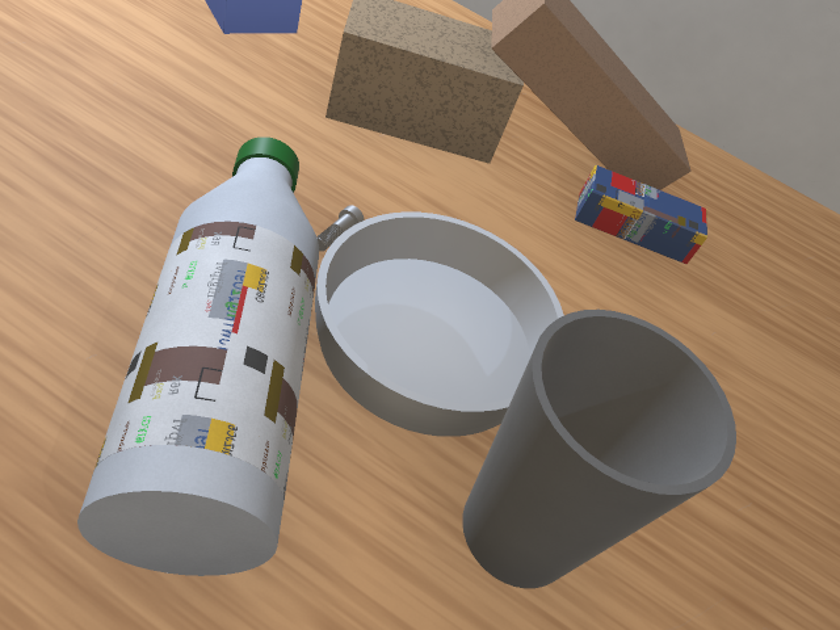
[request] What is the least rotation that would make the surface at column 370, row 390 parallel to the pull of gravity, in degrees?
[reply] 7°.
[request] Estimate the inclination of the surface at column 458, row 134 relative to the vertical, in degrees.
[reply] 0°.
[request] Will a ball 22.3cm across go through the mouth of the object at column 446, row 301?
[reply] Nope.
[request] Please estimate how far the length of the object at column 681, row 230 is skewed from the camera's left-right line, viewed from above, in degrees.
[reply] 15°.
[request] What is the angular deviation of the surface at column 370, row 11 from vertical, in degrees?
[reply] 90°.
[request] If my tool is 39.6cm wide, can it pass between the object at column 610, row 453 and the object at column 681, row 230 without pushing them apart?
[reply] Nope.
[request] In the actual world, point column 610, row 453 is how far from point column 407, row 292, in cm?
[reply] 13.3cm.
